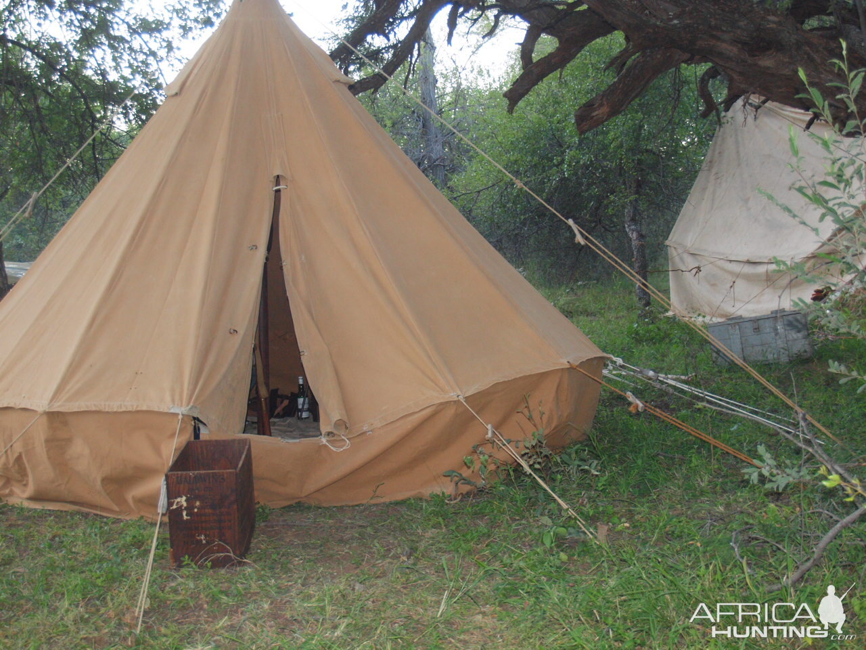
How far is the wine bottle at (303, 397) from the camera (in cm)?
493.0
